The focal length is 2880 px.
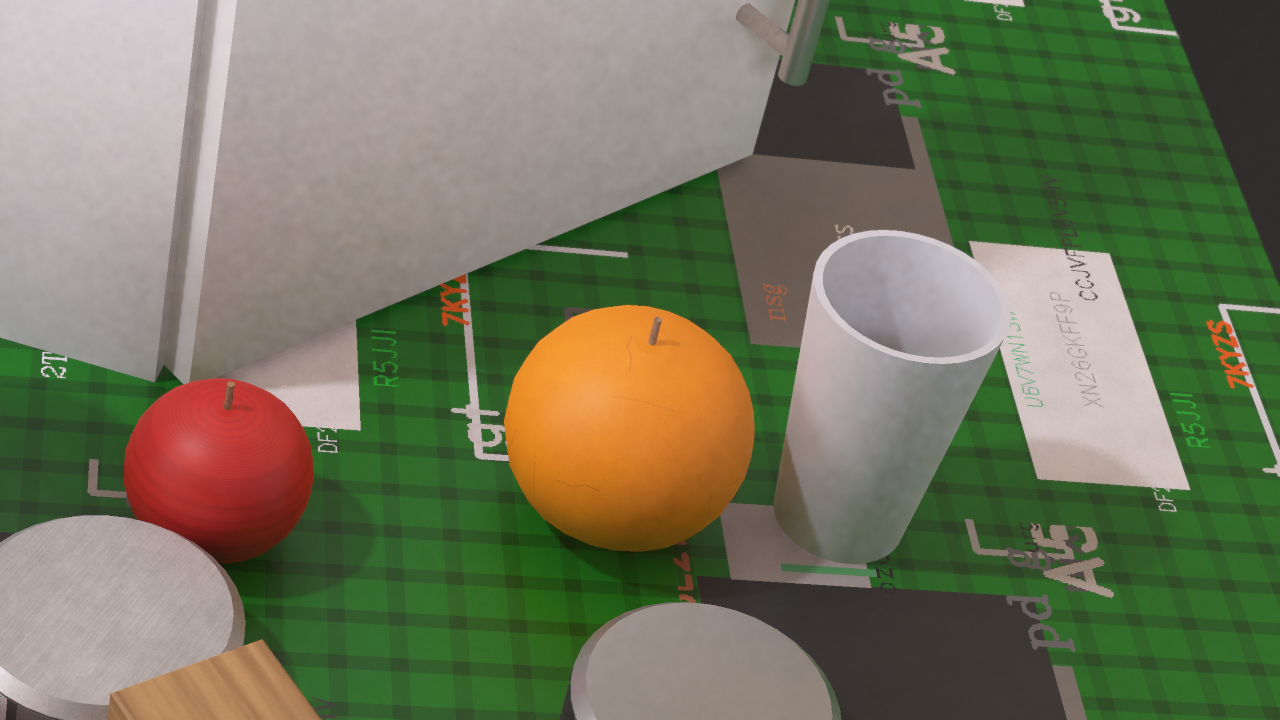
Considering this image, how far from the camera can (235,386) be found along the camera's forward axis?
91.4 centimetres

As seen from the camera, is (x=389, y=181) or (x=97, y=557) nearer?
(x=97, y=557)

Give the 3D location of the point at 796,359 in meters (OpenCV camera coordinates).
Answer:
(0.058, 0.000, 1.063)

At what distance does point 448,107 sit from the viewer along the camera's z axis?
0.987 meters

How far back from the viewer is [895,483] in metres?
0.957

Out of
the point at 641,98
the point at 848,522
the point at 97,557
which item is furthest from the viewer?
the point at 641,98

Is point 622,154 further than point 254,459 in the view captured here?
Yes

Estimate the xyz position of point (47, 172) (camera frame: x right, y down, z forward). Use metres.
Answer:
(-0.193, -0.061, 0.939)

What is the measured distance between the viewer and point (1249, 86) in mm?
2439

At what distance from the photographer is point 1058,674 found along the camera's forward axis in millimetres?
967

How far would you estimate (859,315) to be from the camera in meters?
0.977

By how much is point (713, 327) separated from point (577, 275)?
0.055m

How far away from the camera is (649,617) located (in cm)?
90.0

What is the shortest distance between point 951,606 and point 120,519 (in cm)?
28.4

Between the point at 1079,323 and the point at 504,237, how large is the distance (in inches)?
8.95

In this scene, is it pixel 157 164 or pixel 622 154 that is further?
pixel 622 154

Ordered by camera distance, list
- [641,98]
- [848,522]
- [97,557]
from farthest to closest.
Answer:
1. [641,98]
2. [848,522]
3. [97,557]

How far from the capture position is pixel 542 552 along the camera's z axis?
962 mm

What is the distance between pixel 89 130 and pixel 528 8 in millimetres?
158

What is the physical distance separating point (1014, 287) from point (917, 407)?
0.204 meters

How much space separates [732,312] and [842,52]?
0.621 ft

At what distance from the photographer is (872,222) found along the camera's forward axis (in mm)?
1134

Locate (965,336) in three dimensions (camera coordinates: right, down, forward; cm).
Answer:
(10.9, -0.8, 96.5)
